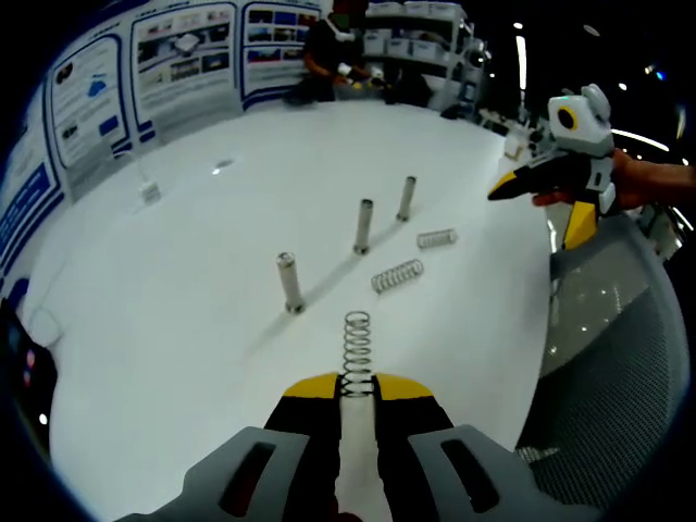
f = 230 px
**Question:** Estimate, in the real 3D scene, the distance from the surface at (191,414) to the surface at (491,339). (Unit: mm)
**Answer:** 256mm

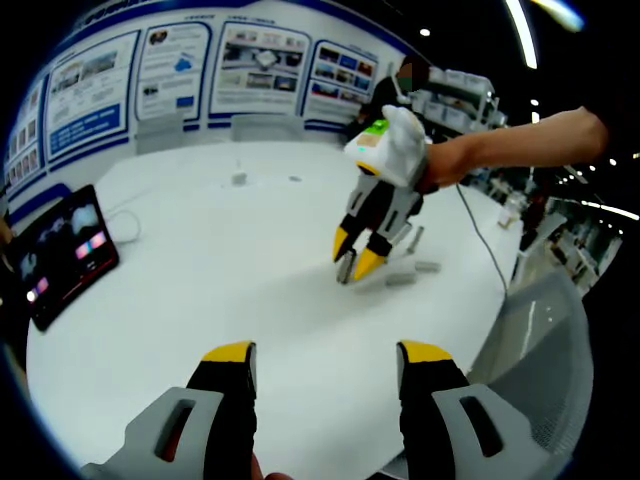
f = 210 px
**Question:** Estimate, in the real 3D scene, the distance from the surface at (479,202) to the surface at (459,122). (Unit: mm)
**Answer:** 1620mm

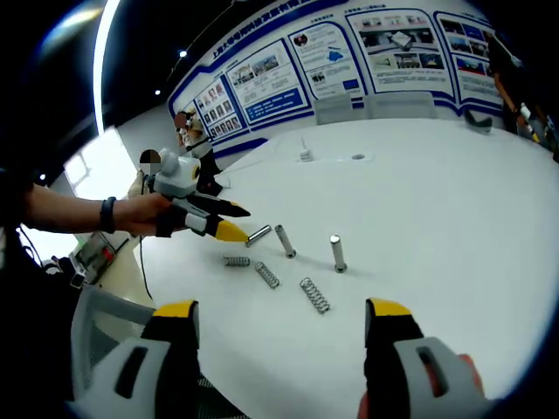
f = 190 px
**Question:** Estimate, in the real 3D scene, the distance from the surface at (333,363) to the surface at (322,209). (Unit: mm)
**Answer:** 273mm

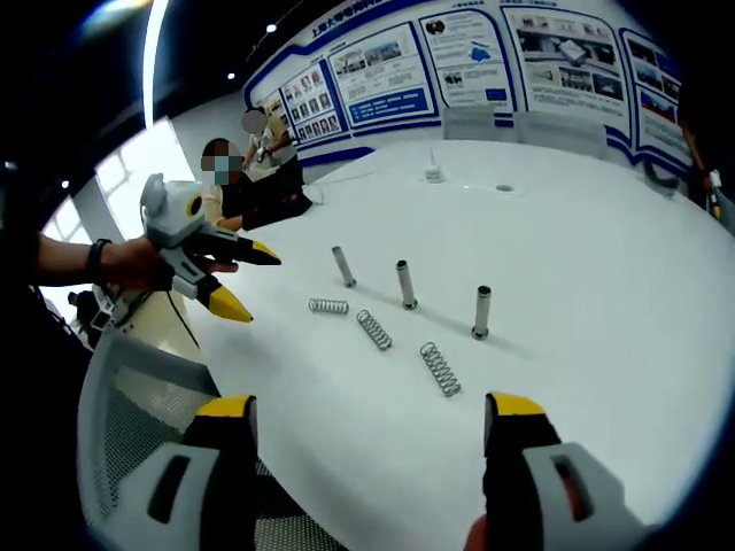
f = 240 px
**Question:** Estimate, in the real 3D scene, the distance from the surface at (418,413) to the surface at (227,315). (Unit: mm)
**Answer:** 191mm

